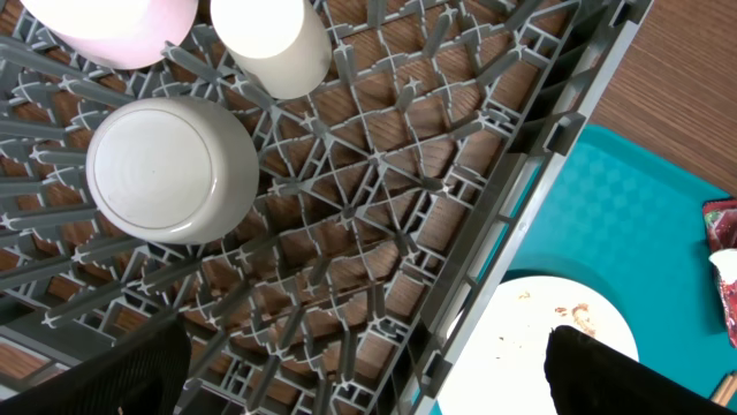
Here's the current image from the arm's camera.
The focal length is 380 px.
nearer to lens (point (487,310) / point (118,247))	Point (118,247).
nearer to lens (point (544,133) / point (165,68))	Point (544,133).
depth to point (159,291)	308 mm.
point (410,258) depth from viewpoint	344 mm.
